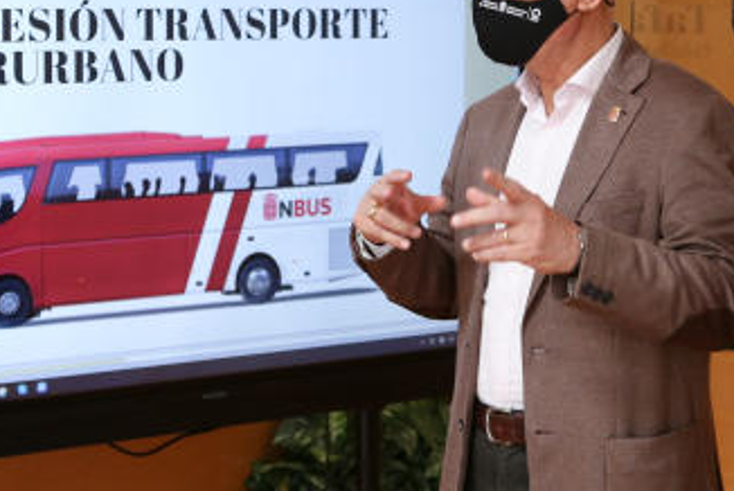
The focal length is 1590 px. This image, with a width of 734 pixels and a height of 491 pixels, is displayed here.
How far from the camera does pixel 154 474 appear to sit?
3550 millimetres

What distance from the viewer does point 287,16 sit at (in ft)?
9.80

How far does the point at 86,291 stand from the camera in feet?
9.30

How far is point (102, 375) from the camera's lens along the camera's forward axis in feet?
9.37

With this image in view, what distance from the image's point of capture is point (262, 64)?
2.98 meters

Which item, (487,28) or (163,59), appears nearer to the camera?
(487,28)

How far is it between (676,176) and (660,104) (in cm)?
11

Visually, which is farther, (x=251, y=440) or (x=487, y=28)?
(x=251, y=440)

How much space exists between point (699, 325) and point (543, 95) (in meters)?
0.43

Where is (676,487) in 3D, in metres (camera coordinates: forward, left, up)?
(2.25, -0.43, -0.34)

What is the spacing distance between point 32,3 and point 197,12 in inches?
12.9

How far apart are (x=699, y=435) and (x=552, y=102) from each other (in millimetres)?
528

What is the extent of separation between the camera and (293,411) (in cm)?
307

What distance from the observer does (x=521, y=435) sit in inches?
90.7

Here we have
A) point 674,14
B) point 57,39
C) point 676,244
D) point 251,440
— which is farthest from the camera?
point 674,14

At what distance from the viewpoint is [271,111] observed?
2996 mm

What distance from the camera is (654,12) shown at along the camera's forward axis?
734 centimetres

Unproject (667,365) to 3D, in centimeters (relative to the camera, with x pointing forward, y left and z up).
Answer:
(227, -43, -17)

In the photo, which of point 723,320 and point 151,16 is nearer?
point 723,320

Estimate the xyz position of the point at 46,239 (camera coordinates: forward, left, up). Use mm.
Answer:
(2776, 563, 10)

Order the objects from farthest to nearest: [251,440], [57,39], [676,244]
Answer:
[251,440]
[57,39]
[676,244]

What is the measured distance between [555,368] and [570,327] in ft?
0.20

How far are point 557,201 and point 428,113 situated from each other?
36.6 inches
